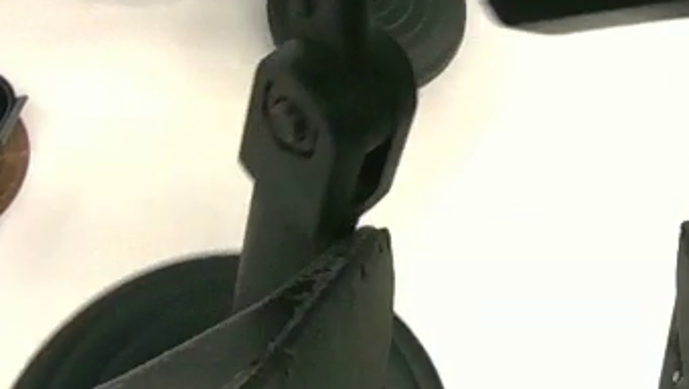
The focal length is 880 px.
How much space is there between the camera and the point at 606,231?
465mm

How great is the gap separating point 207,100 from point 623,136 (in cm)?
23.1

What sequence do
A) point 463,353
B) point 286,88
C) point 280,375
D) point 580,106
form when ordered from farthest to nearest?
1. point 580,106
2. point 463,353
3. point 286,88
4. point 280,375

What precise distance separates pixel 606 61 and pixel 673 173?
0.078 m

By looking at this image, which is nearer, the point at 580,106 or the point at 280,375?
the point at 280,375

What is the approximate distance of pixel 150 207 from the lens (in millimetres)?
480

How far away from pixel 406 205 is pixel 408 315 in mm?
58

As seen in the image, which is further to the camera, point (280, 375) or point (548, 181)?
point (548, 181)

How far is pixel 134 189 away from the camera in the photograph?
0.484 meters

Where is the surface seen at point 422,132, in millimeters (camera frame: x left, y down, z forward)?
(-44, -34, 488)

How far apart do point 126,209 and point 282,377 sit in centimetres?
40.0

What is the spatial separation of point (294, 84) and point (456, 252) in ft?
1.131

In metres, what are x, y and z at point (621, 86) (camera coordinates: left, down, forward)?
(-0.162, -0.063, 0.494)

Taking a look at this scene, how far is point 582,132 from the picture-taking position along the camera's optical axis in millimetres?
485

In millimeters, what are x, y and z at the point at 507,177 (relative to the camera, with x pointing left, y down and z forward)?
(-90, -9, 478)

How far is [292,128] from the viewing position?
13.5cm

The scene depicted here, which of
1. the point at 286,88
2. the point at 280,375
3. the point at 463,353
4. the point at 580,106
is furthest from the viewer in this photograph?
the point at 580,106

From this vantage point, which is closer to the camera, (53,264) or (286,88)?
(286,88)

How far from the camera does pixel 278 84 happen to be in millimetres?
133

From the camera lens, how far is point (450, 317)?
45.4cm

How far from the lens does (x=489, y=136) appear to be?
19.12 inches

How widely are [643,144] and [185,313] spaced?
0.259 metres

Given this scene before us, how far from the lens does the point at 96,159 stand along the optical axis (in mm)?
489
